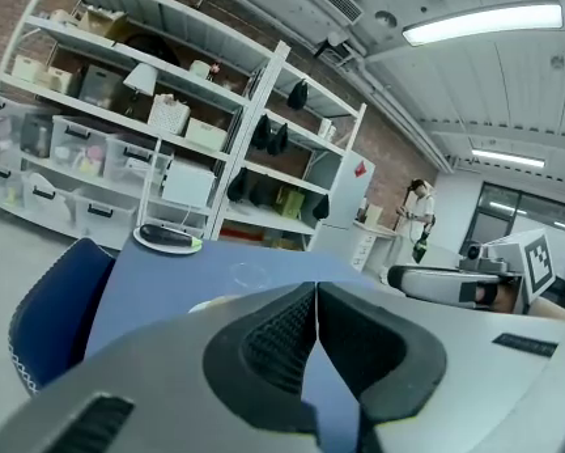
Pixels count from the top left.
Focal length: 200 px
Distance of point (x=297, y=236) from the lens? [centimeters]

Its depth is about 223.3 centimeters.

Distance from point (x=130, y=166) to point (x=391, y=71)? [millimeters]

About 2991 millimeters, straight-line.

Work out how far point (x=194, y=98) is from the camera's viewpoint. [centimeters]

Approximately 153.7 centimeters.

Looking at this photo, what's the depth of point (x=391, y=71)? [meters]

That's 1.824 meters.

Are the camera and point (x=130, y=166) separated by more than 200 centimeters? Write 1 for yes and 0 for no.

0

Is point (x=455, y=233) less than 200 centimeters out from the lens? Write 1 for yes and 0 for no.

0

